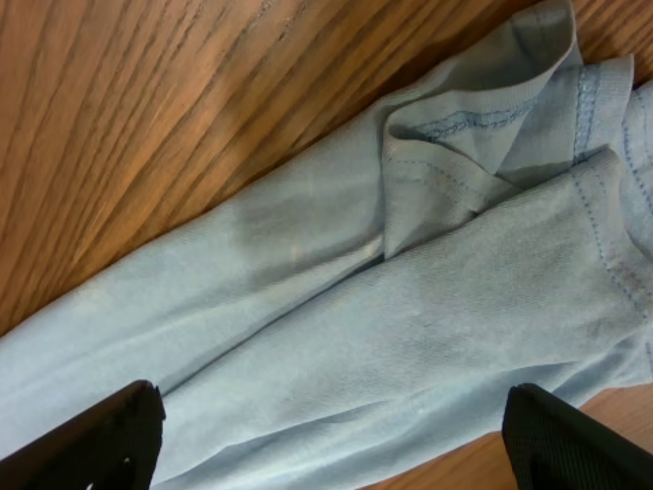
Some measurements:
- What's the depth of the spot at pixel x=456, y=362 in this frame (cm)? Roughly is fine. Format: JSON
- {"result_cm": 20}
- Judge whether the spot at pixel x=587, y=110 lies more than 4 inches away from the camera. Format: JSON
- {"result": true}
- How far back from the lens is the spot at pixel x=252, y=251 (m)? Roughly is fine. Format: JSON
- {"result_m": 0.18}
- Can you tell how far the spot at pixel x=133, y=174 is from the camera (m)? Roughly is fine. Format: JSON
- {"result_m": 0.17}
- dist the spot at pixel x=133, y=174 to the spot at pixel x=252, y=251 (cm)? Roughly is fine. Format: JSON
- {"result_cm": 5}
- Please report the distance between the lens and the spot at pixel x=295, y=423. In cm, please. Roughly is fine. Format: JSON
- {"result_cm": 22}
